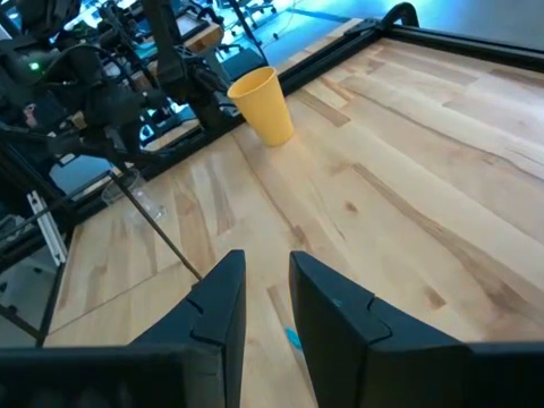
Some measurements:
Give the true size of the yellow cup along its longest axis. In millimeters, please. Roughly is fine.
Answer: 123 mm
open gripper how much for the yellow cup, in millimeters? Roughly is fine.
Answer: 67 mm
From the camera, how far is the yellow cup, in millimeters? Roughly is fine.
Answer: 544 mm
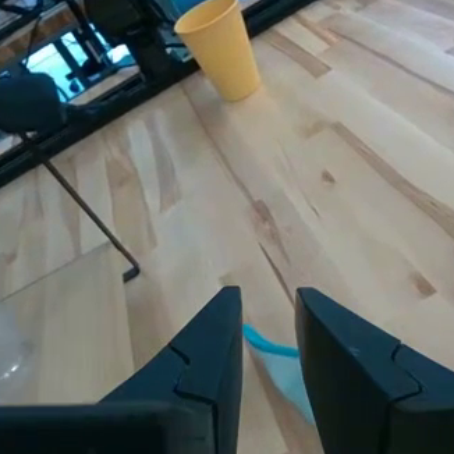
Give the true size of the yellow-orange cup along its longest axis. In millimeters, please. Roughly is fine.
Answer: 123 mm
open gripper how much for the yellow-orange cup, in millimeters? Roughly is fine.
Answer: 67 mm
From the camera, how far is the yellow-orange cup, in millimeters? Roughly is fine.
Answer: 512 mm
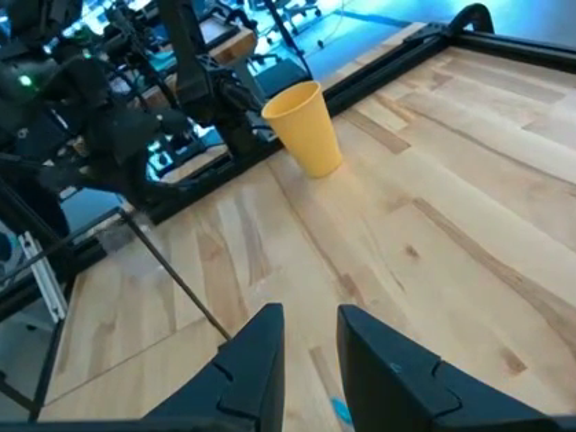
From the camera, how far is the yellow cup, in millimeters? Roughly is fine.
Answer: 556 mm
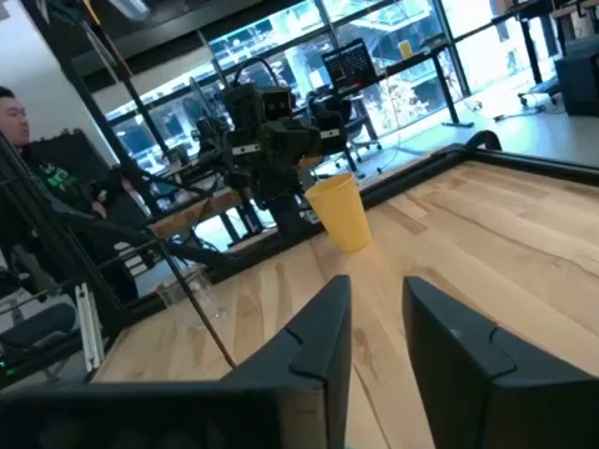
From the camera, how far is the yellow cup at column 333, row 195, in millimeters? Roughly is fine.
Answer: 608 mm
